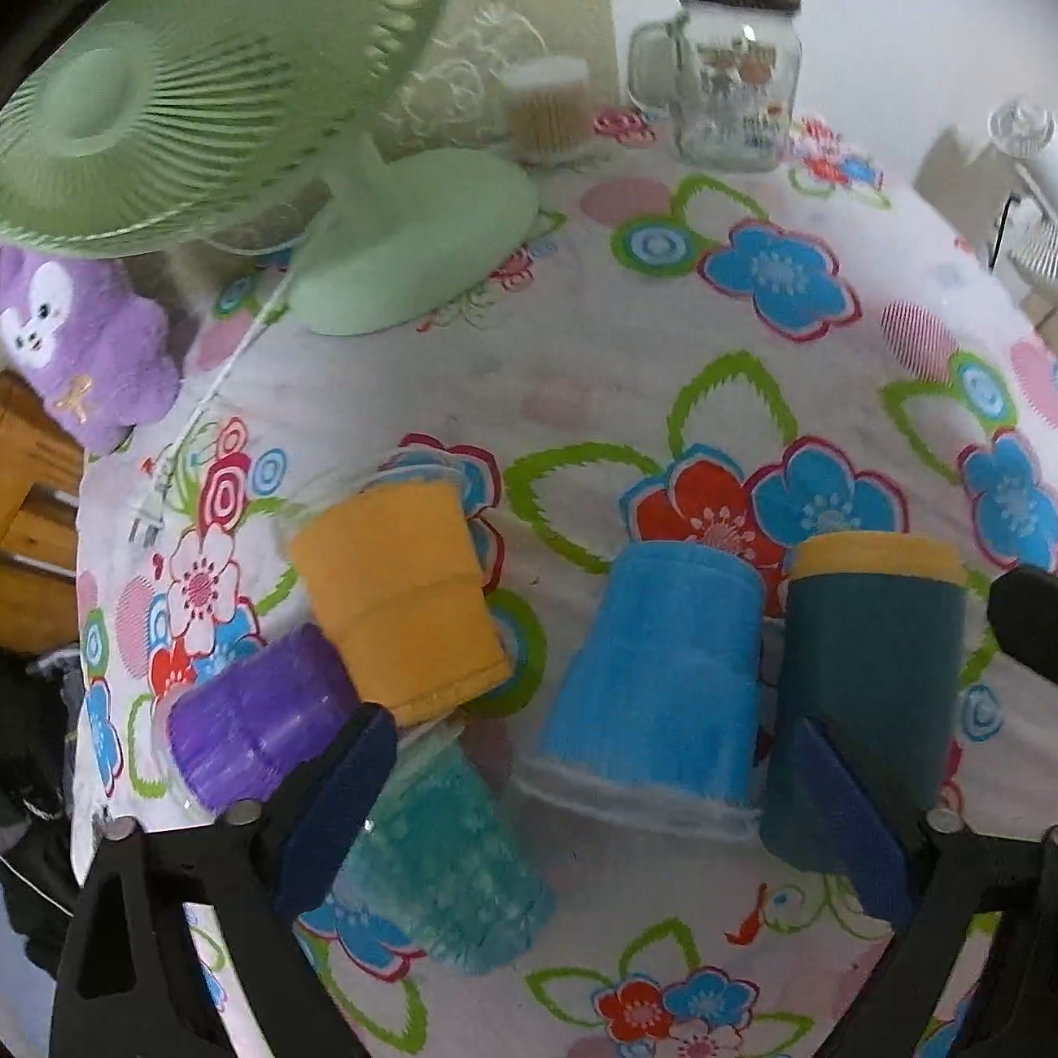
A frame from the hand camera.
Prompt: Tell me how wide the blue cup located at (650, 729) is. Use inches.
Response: 2.3 inches

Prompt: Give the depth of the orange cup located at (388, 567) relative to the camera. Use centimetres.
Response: 14.5 centimetres

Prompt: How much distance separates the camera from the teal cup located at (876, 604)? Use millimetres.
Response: 131 millimetres

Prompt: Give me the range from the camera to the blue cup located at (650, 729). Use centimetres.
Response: 12.0 centimetres

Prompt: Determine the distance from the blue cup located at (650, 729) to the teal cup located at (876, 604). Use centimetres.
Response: 7.6 centimetres

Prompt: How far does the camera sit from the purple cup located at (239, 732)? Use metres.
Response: 0.137 metres

